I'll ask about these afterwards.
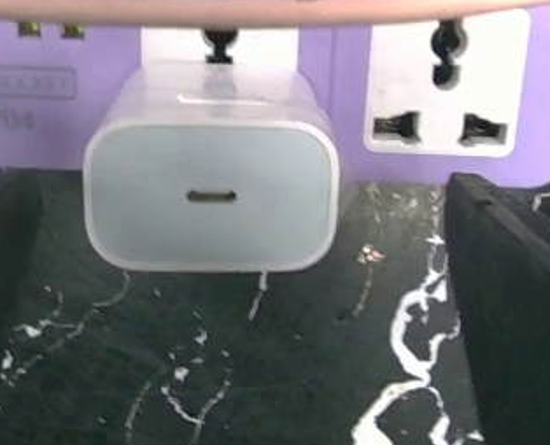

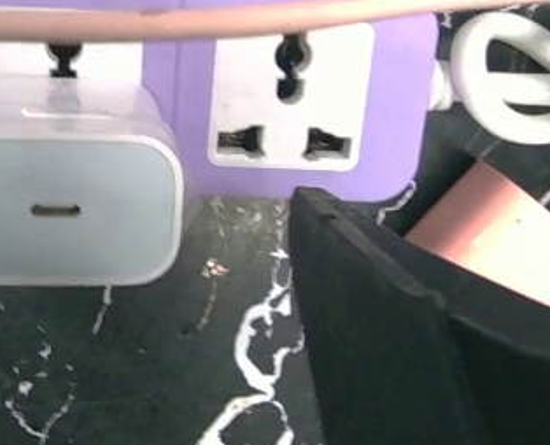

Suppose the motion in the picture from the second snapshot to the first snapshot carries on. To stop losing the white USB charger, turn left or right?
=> Right.
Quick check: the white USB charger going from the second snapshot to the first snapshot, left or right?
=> Right.
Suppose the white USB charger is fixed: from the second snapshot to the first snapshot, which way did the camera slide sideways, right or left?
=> Left.
